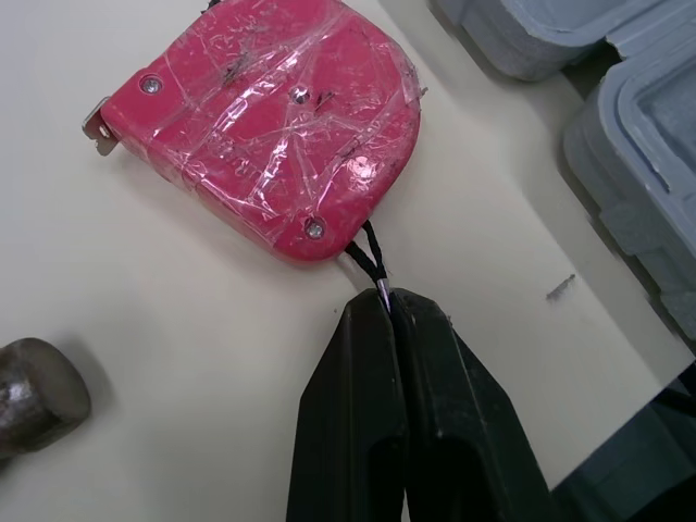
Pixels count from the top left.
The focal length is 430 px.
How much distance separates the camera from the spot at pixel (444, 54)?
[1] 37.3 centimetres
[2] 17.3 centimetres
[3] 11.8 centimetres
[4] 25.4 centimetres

[3] 11.8 centimetres

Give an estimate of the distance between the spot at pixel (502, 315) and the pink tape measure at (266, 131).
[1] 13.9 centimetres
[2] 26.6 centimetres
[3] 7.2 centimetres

[3] 7.2 centimetres

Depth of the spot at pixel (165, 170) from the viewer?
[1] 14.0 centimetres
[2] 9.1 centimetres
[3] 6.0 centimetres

[2] 9.1 centimetres

